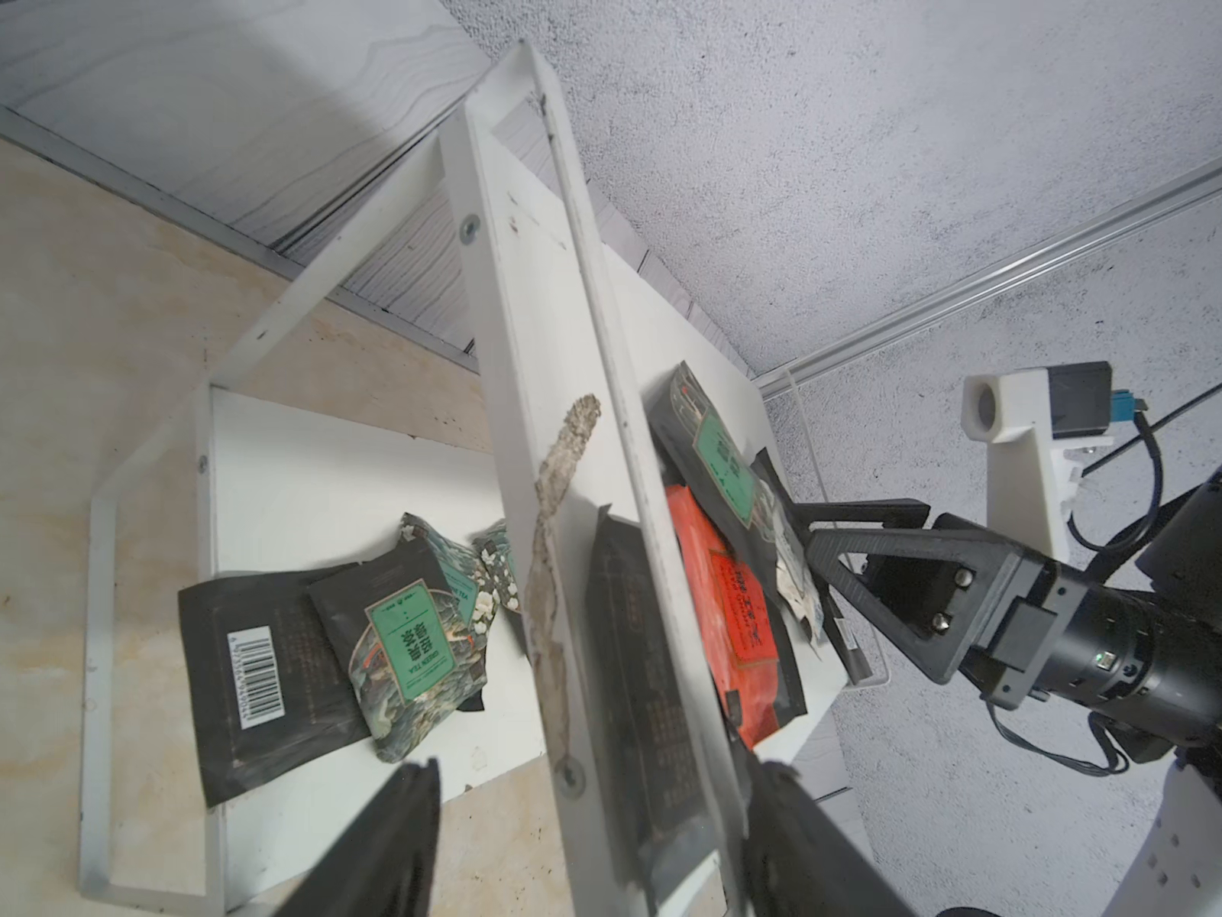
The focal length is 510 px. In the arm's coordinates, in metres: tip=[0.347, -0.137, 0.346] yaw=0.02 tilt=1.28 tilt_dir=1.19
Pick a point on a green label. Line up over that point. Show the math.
Green label: pixel (405, 616)
Spot straight below the gripper: (57, 836)
Offset right in the image ≈ 0.061 m
Offset up in the image ≈ 0.085 m
Image right, in the arm's axes = (cos(yaw), sin(yaw)) = (cos(0.02), sin(0.02)) = (1.000, 0.020)
Image up, in the arm's axes = (-sin(yaw), cos(yaw)) = (-0.020, 1.000)
Move = offset right · image right + offset up · image up = 0.061 · (1.000, 0.020) + 0.085 · (-0.020, 1.000) = (0.059, 0.086) m
New position = tip + move = (0.347, -0.137) + (0.059, 0.086) = (0.406, -0.051) m
Length of the move = √(0.059² + 0.086²) = 0.104 m
Already lined up (within 0.02 m)? 0.104 ≥ 0.02, so no
